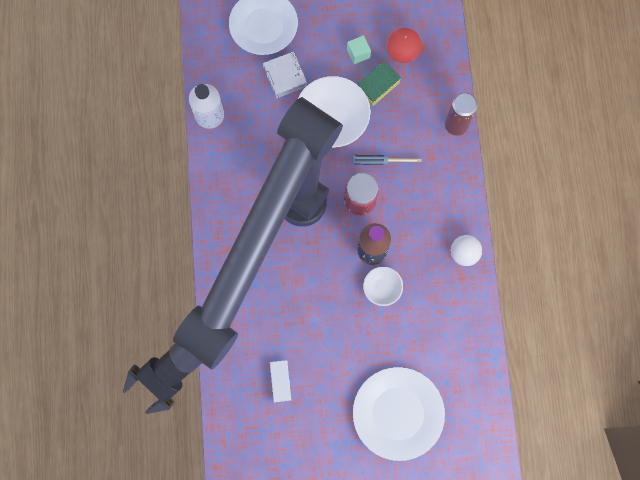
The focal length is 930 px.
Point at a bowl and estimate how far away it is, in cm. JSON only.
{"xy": [341, 105], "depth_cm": 210.9}
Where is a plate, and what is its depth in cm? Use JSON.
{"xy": [398, 414], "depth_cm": 195.8}
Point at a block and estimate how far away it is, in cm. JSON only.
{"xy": [358, 49], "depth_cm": 210.0}
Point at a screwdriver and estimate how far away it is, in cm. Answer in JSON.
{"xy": [379, 160], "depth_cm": 206.2}
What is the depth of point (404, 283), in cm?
202.4
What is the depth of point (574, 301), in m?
2.728
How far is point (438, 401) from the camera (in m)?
1.951
